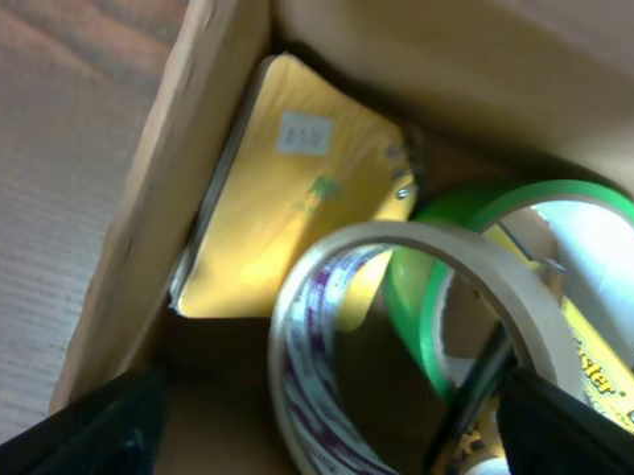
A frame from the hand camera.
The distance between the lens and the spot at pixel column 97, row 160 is 16.2 cm.
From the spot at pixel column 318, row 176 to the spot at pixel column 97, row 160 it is 8.6 cm.
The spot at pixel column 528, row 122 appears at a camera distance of 12.1 cm.
